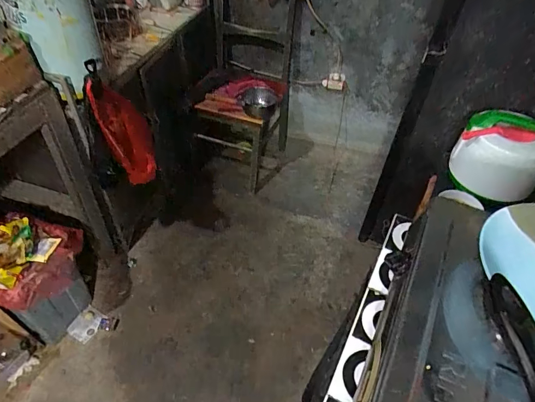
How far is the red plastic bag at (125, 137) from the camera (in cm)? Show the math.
Endpoints: (89, 77), (139, 184)
Actual span ≈ 33.5 cm
Apparent span = sqrt((139 - 89)^2 + (184 - 77)^2) = 118 px
Focal length ≈ 380 px
Depth = focal length * actual span / apparent span = 380 * 33.5 / 118 = 107.9 cm
